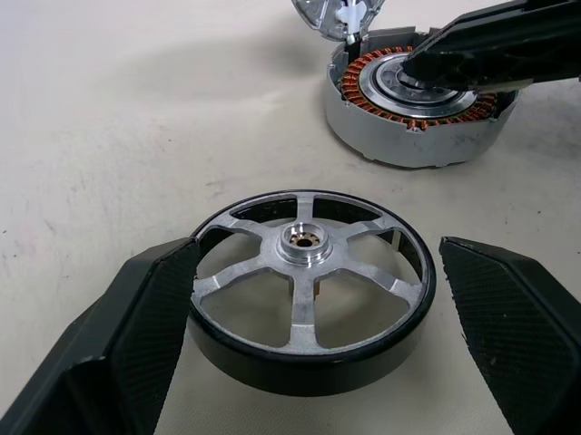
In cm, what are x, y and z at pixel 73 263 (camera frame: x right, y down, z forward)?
(-9.4, 2.0, 15.3)

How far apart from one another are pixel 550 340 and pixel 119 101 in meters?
0.248

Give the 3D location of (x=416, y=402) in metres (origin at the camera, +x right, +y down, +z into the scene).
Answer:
(0.038, 0.056, 0.106)

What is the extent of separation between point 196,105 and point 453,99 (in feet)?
0.480

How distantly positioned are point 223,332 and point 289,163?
10.6cm

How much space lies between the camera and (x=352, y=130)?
177mm

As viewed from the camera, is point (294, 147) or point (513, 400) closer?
point (513, 400)

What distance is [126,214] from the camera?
170 mm

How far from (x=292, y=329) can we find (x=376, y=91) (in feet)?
0.437

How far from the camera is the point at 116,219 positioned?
168 millimetres

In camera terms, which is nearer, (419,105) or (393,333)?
(393,333)

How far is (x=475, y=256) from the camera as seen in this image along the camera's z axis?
0.085 metres

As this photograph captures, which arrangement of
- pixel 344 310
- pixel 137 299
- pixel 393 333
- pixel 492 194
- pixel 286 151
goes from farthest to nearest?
pixel 286 151 > pixel 492 194 > pixel 344 310 > pixel 393 333 > pixel 137 299

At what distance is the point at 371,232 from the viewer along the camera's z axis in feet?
0.429

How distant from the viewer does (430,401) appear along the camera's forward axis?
0.106 m

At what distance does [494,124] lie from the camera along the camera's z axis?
0.523 ft

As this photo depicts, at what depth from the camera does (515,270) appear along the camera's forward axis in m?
0.072
